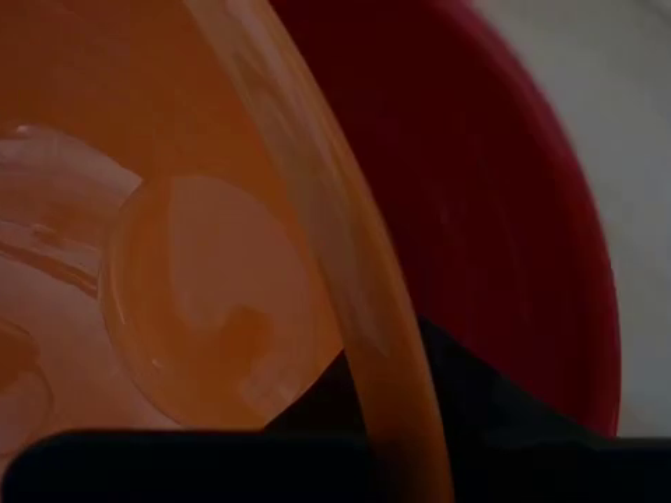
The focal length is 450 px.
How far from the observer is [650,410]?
0.588 ft

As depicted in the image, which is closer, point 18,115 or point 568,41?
point 18,115

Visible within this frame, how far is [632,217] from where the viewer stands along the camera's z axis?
17.7 centimetres

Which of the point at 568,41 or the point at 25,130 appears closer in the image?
the point at 25,130

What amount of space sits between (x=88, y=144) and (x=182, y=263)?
5.0 centimetres

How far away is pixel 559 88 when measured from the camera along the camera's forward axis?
18.6 centimetres

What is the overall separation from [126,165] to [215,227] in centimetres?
3.7

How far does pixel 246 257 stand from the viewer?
0.513 ft

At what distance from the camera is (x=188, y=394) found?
0.160 metres

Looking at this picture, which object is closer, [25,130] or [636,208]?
[25,130]

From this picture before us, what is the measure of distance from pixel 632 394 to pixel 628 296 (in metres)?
0.041

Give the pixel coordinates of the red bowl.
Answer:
[494,210]

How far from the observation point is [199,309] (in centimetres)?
15.9

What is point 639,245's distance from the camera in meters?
0.177

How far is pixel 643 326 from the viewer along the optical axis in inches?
7.02

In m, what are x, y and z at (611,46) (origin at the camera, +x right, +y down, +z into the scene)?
(0.111, -0.082, 0.176)

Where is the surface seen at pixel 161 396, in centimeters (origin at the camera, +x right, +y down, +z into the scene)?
(-6.1, 5.1, 16.2)

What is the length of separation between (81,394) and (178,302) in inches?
1.89
